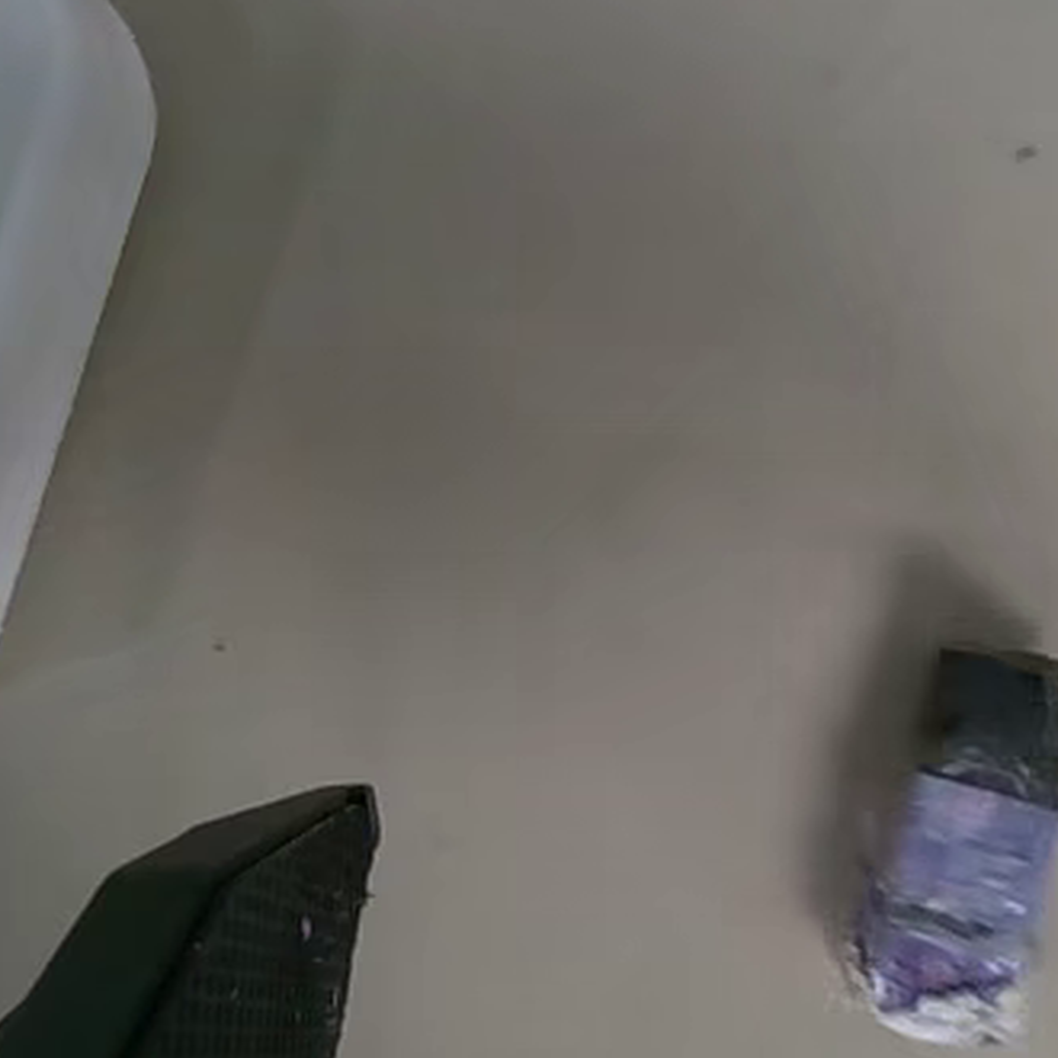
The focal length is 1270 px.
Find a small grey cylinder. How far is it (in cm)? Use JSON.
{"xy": [963, 864], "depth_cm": 13.7}
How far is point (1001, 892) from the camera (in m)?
0.137
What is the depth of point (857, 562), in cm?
14.9
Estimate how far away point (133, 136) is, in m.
0.134
